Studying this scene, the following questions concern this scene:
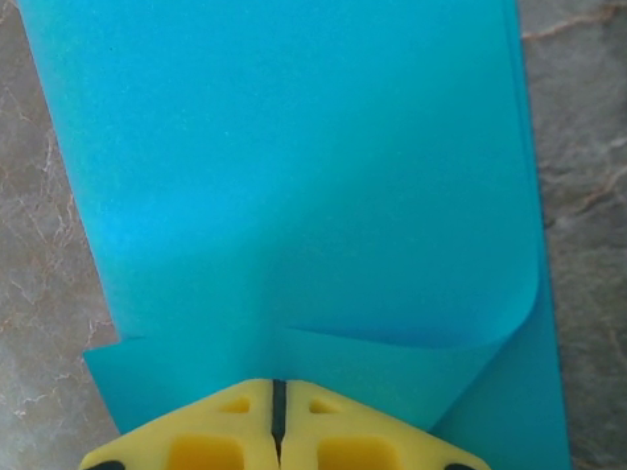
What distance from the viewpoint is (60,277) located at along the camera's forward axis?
5.24 inches

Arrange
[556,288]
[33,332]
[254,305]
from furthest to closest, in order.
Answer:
[33,332] → [254,305] → [556,288]

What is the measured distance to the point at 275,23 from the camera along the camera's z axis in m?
0.072

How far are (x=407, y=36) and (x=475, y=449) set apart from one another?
0.057 metres

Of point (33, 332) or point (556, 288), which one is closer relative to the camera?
point (556, 288)

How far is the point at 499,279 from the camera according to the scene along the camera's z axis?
0.066 m

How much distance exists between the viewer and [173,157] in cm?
9.2

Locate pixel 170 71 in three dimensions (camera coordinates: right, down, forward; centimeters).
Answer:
(-2.4, -2.8, 8.6)

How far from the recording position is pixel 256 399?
0.082m

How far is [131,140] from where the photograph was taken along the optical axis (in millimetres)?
97

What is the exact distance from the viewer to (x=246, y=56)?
7.6cm

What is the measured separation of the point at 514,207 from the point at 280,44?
1.52 inches

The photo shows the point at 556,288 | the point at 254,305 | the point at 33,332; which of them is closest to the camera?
the point at 556,288

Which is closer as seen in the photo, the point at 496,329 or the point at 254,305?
the point at 496,329

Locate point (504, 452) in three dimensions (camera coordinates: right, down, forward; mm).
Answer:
(26, 30, 73)

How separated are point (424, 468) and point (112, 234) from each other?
0.258 feet

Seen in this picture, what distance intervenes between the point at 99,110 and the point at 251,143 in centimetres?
3.9

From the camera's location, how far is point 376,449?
0.073 m

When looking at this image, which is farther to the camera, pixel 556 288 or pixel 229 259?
pixel 229 259

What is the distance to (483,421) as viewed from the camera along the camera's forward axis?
7.3 cm

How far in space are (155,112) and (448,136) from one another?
2.11 inches

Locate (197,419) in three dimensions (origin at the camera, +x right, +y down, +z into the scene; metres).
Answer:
(-0.017, 0.027, 0.075)
